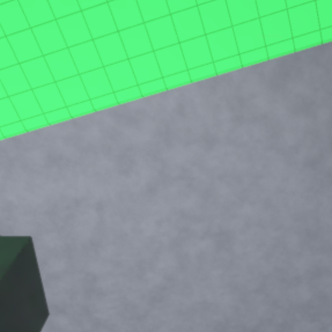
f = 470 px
The point at (190, 220) appears at a camera distance of 135 cm.
Measured from the camera, the farther of the point at (76, 79) and the point at (95, 195) is the point at (95, 195).
The point at (12, 181) sits 136 cm from the camera.
The 3D distance between the point at (170, 314) and the point at (95, 195) comes to 48 cm.
From the point at (98, 34) to the point at (12, 181) it is 115 cm.
The distance from the camera to the point at (98, 34) is 28 cm.
